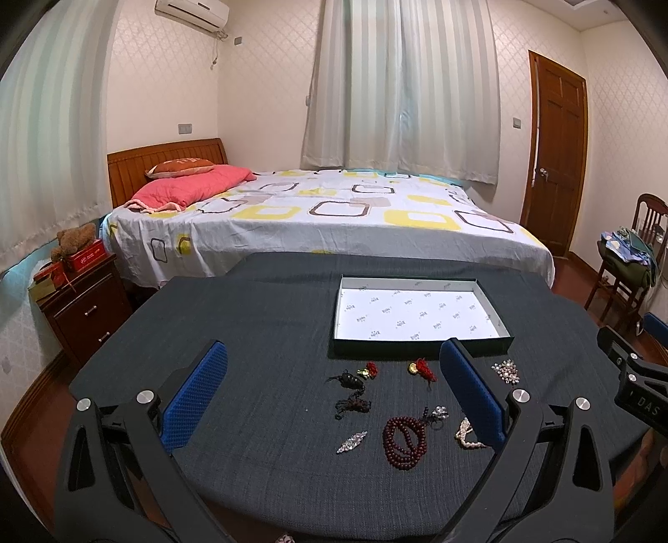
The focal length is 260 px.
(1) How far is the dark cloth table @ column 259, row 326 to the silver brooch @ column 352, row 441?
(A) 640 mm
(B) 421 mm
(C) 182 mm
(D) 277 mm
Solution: D
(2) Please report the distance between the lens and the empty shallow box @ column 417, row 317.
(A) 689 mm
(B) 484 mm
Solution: B
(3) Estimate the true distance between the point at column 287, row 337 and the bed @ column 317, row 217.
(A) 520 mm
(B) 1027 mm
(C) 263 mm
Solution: A
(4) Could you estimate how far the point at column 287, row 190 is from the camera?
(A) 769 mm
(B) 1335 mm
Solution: B
